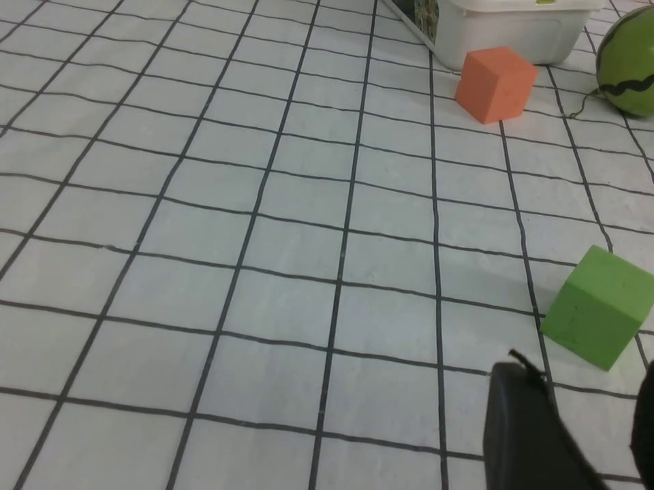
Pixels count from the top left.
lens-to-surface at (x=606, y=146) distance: 0.422 m
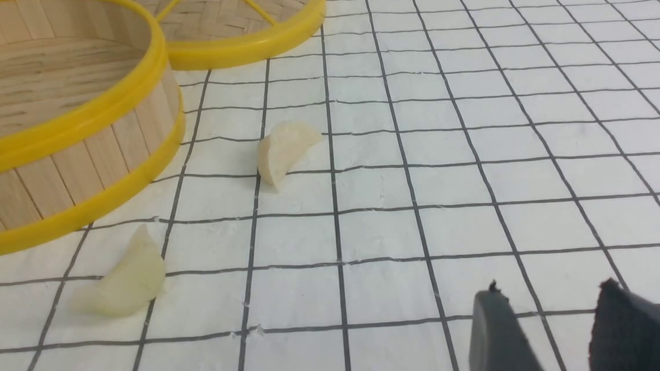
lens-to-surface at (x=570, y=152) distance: 0.347 m
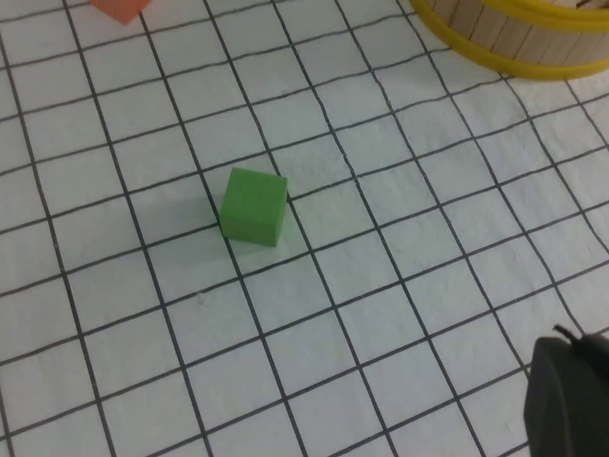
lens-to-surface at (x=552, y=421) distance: 0.096 m
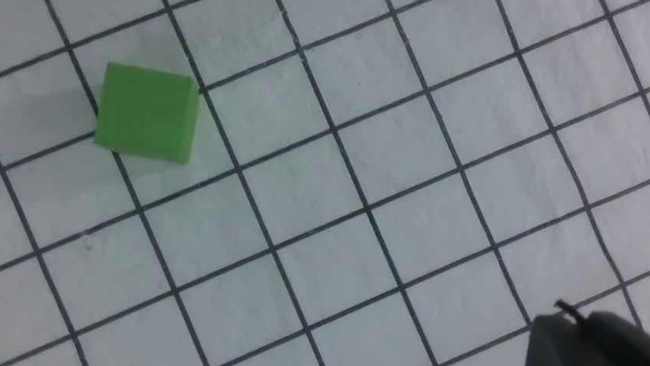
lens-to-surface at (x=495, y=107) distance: 0.339 m
